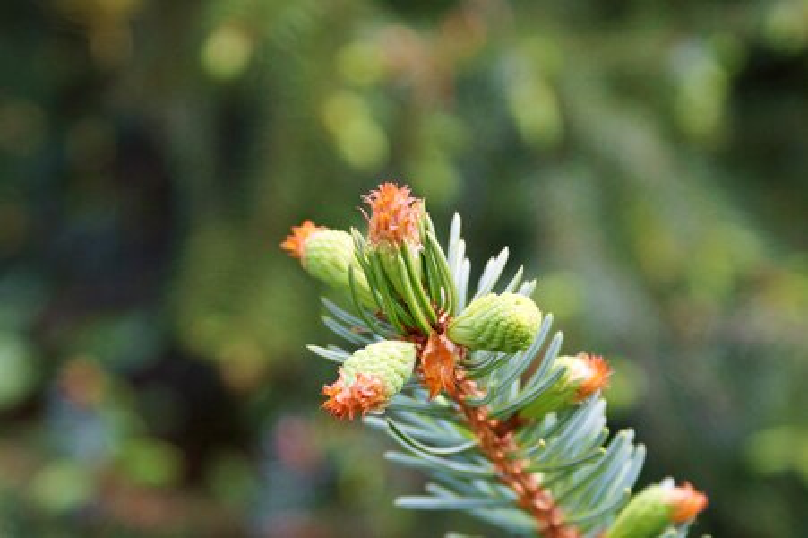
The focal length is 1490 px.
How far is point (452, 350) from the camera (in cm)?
26.7
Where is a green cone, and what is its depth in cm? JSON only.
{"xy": [497, 323], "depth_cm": 25.0}
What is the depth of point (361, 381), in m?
0.248
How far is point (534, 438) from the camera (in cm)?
28.6
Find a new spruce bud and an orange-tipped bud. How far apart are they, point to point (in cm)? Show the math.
New spruce bud: at (398, 257), depth ≈ 25.8 cm
Orange-tipped bud: at (369, 379), depth ≈ 24.8 cm
Offset in the image plane ≈ 2.1 cm
Depth offset = 25.8 − 24.8 = 1.0 cm
Straight-line distance = √(offset in the image plane² + depth offset²) = √(2.1² + 1.0²) = 2.3 cm
